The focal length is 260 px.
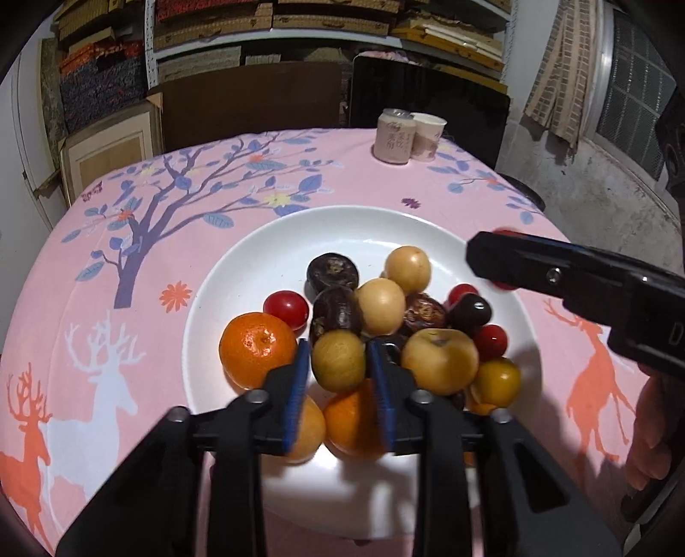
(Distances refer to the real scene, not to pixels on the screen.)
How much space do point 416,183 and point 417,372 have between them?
13.06 inches

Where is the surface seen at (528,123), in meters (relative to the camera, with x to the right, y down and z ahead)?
(1.150, -0.959, 1.061)

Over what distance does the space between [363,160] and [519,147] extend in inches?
58.67

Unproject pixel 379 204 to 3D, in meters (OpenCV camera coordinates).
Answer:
(0.052, -0.099, 0.323)

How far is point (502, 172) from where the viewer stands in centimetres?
140.5

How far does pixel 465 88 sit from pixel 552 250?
58.73 inches

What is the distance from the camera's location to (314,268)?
19.5 centimetres

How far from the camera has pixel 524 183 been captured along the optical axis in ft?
4.14

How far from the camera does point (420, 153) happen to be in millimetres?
431

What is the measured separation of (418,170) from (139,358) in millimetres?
465

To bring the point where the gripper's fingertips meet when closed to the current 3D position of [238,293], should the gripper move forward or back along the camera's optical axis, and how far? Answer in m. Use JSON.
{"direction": "forward", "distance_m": 0.058}

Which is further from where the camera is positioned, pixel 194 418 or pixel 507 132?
pixel 507 132

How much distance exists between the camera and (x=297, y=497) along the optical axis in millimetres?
111

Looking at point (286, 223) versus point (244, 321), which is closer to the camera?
point (244, 321)

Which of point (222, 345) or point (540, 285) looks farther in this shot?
point (222, 345)

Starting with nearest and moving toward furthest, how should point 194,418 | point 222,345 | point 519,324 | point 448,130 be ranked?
point 194,418, point 222,345, point 519,324, point 448,130

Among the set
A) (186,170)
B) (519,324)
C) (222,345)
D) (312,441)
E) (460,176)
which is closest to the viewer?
(312,441)

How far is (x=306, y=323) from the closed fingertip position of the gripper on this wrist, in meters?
0.06

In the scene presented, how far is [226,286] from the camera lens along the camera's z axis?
0.18 m

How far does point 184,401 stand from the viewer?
0.15m

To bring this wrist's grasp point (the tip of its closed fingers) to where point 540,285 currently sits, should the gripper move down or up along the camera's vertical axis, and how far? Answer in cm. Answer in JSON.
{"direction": "up", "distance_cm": 3.3}

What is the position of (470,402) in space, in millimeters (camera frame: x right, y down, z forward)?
(89, 81, 149)

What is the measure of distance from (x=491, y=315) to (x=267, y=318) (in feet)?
0.49

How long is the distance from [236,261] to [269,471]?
150mm

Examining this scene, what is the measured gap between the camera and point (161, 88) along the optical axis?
2.374 ft

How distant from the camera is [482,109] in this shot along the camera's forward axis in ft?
3.59

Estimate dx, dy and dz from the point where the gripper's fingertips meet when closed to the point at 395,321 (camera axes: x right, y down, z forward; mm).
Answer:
(38, -9, 39)
